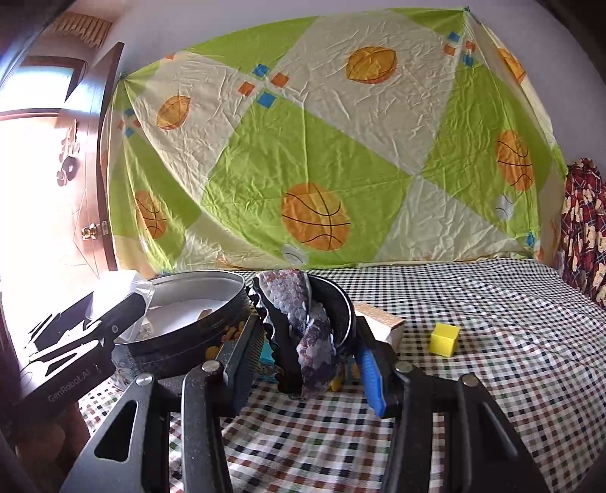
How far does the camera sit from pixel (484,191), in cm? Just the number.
41.8
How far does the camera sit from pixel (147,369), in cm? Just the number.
17.5
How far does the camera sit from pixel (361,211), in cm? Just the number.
50.0
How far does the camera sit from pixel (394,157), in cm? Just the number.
45.3
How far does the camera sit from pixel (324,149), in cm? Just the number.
47.7
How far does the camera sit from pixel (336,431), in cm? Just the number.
14.5
